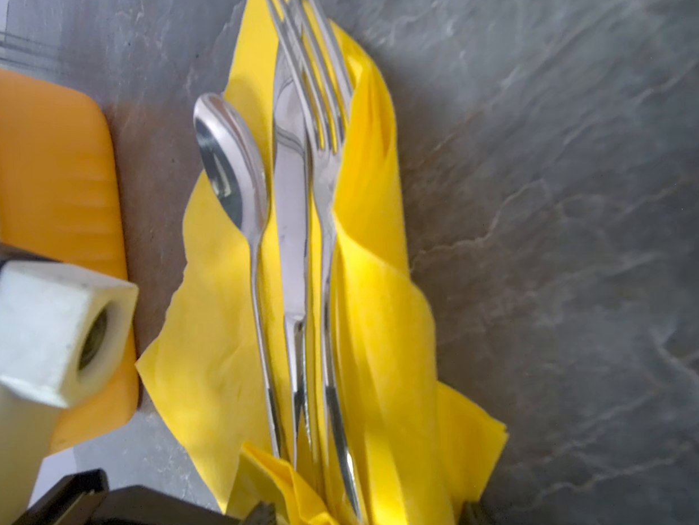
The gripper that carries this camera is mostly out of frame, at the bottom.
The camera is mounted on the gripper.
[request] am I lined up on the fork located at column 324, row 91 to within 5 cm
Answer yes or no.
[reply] No.
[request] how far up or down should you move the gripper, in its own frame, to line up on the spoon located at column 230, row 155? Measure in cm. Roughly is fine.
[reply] 7 cm up.
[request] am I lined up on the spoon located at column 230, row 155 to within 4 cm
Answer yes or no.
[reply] No.
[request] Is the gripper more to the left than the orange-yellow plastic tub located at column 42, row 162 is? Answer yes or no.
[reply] No.
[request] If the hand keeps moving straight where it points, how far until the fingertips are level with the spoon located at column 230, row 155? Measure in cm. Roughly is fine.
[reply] Around 7 cm.
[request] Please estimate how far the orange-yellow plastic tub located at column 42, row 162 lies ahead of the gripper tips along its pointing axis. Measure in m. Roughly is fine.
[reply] Around 0.17 m.
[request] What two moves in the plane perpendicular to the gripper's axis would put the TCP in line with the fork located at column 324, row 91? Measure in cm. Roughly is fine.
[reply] 1 cm left and 9 cm up.
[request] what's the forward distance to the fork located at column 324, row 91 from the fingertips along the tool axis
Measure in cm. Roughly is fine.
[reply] Around 6 cm.
